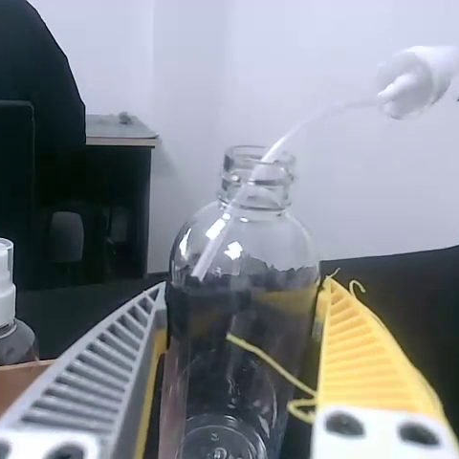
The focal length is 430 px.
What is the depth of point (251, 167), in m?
0.109
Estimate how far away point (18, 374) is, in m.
0.239
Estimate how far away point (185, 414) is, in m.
0.128
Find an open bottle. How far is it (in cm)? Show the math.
Location: (239, 276)
Edge pixels: (165, 300), (313, 306)
Size in pixels = sqrt((313 - 165)**2 + (306 - 300)**2) = 148 px
Actual size ~ 4.1 cm
Distance = focal length * actual size / size in pixels = 430 * 4.1 / 148 = 11.9 cm
